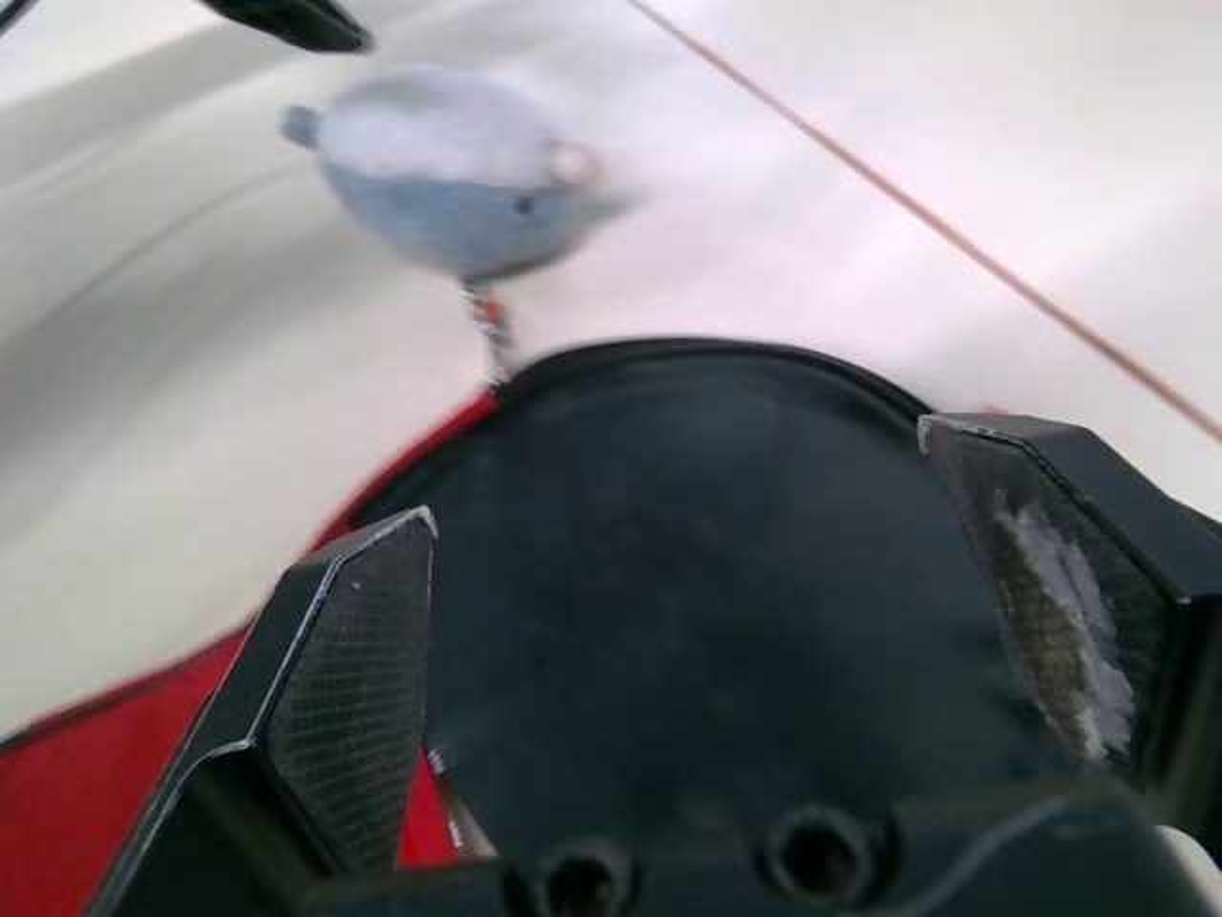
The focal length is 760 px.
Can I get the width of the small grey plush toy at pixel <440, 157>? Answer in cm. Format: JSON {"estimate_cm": 8.9}
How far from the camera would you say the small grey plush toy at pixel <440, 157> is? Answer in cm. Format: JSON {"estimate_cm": 25.2}
